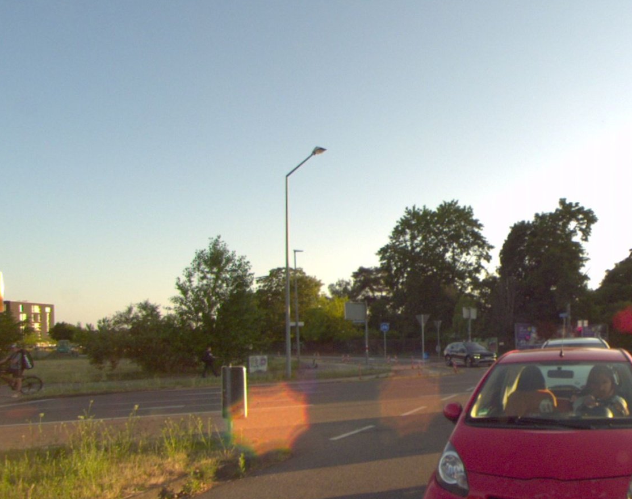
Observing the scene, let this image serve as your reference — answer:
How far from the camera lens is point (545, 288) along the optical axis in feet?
151

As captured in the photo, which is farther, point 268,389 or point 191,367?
point 191,367

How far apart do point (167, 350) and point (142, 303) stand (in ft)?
10.6

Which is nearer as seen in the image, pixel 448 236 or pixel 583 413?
pixel 583 413

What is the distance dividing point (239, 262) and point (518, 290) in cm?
2890

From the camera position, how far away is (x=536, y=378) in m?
3.78

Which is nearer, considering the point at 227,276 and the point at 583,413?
the point at 583,413

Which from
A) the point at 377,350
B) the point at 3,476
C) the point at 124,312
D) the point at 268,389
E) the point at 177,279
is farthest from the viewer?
the point at 377,350

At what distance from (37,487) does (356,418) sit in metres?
6.32

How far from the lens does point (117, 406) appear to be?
17.5 m

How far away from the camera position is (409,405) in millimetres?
13361

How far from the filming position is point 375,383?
21978mm

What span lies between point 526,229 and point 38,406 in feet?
147

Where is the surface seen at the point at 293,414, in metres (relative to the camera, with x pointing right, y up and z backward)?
(-0.51, -3.96, -12.86)

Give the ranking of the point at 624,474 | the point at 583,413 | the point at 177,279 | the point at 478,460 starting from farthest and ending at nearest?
the point at 177,279 → the point at 583,413 → the point at 478,460 → the point at 624,474

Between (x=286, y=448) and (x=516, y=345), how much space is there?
174ft

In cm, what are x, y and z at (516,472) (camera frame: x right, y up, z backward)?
(115, -129, -272)

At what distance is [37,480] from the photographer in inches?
268

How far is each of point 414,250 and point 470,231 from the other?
8.19m

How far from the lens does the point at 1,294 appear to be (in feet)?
79.3

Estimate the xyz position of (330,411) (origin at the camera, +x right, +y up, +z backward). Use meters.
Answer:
(0.37, -4.05, -13.18)

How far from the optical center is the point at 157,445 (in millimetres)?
7583

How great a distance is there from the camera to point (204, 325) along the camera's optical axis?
106 ft
